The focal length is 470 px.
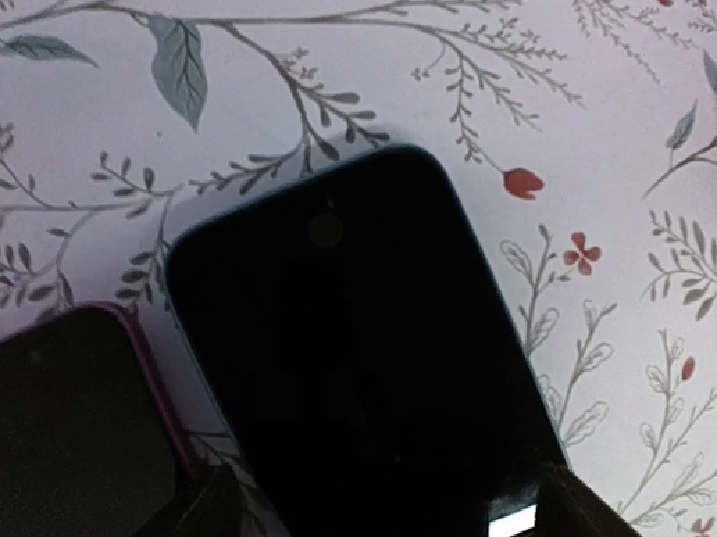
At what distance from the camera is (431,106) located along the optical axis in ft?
0.40

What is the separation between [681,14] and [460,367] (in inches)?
6.45

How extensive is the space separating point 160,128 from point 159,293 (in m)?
0.04

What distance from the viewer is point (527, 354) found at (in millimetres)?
118

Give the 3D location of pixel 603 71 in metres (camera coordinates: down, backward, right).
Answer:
(-0.064, -0.130, 0.079)

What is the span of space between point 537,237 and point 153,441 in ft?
0.36

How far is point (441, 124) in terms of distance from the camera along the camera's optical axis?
12.2cm

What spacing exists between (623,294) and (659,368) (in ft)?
0.09

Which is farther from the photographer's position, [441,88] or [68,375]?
[441,88]

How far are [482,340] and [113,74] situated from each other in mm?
122

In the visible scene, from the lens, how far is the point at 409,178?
107 millimetres

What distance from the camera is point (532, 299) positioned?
120 mm

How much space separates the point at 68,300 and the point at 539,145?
0.14 m

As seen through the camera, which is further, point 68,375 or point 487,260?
point 487,260

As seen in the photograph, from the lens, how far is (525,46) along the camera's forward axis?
0.13m

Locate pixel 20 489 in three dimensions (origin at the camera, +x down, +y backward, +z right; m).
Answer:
(0.058, -0.094, -0.090)

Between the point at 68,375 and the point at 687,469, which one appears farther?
the point at 687,469

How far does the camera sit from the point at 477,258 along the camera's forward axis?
10.9cm

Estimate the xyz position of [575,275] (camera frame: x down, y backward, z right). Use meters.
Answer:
(0.002, -0.122, 0.060)

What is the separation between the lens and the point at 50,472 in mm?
96

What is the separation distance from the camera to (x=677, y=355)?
4.86 inches
